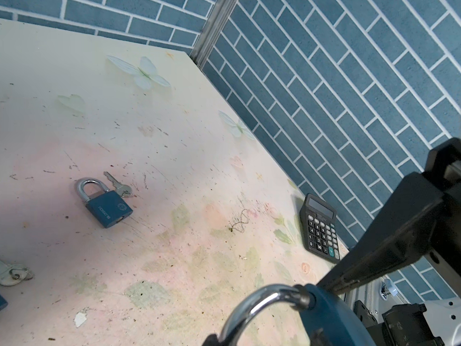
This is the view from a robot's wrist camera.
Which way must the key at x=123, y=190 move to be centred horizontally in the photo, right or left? right
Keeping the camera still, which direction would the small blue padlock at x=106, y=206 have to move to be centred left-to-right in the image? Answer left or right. right
